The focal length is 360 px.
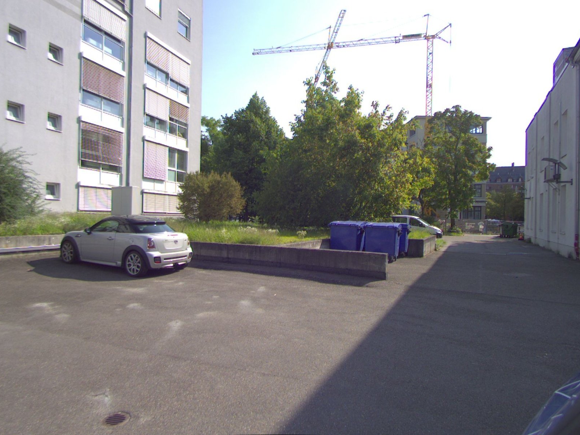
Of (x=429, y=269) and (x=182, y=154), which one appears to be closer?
(x=429, y=269)

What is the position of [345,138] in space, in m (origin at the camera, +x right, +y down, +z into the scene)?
(2.53, -3.50, 16.59)

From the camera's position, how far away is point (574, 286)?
8751mm

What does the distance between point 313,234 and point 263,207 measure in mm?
5136

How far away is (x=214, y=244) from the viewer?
34.1ft

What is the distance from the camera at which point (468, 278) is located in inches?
371

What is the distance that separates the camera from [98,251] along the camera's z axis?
8805mm

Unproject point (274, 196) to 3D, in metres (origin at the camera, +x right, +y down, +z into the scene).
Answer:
(-0.82, -1.08, 19.25)

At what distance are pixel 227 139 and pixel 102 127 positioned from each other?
17227 mm

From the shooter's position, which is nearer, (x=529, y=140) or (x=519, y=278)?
(x=519, y=278)

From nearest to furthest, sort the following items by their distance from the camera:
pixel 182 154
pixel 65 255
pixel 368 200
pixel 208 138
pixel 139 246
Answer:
1. pixel 139 246
2. pixel 65 255
3. pixel 368 200
4. pixel 182 154
5. pixel 208 138

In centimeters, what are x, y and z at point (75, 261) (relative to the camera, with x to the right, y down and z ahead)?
(-567, 112, 932)

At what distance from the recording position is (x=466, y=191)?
40.3 meters

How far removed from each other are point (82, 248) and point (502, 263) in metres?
13.6

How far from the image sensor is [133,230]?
8.55 metres

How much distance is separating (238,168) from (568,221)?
81.8 feet

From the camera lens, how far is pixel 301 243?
11408 millimetres

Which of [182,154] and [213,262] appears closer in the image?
[213,262]

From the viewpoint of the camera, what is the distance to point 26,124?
14.9 metres

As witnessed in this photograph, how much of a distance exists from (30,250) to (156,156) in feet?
43.6

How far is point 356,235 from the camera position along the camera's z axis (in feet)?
43.4

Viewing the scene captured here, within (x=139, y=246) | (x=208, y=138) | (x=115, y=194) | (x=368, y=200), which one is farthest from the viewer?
(x=208, y=138)

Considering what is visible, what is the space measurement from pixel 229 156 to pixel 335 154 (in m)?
19.5
